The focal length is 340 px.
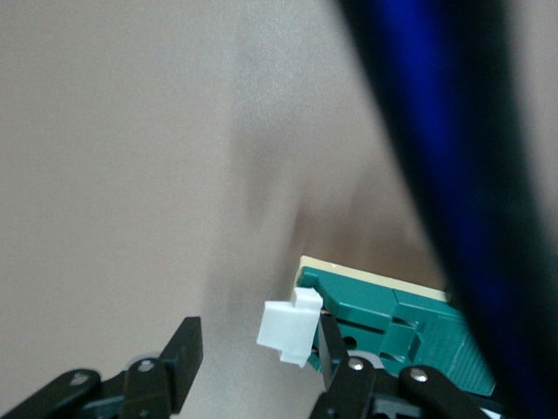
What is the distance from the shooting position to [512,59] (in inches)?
6.78

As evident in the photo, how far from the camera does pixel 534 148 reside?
18.0cm

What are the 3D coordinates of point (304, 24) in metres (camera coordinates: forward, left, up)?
(0.179, -0.013, 0.099)

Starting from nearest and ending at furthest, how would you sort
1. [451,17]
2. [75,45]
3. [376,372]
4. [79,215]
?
1. [376,372]
2. [451,17]
3. [75,45]
4. [79,215]

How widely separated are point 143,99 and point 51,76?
5.9cm

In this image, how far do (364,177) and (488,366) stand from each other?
0.401 feet

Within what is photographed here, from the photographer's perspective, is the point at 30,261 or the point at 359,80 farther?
the point at 30,261

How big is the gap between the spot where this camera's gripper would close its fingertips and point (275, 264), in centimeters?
5.1

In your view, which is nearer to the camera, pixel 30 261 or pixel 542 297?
pixel 542 297

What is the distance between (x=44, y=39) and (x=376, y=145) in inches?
7.94

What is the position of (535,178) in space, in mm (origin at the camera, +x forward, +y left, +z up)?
(183, -139, 18)

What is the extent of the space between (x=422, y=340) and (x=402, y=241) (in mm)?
54

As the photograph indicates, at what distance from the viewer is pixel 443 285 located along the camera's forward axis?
19.9cm

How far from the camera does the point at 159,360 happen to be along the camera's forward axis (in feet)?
0.386

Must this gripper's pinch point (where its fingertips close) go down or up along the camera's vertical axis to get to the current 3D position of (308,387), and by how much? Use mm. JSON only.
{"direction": "down", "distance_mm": 57}

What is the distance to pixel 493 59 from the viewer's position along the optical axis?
0.567 ft

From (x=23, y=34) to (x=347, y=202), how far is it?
21.3cm

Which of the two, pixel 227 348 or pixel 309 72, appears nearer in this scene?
pixel 309 72

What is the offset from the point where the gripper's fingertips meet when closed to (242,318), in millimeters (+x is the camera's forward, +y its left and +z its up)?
(52, 14, -9)

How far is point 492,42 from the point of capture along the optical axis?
171 millimetres

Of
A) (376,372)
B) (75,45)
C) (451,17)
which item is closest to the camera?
(376,372)

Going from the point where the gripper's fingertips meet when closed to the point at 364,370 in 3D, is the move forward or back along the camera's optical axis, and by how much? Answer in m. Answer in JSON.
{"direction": "back", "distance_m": 0.054}

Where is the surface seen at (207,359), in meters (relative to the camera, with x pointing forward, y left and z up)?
(0.224, 0.049, -0.099)

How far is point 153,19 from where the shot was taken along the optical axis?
185 mm

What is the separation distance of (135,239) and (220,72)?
11.4 cm

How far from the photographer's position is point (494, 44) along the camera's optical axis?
0.171 metres

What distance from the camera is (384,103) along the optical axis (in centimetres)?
18.2
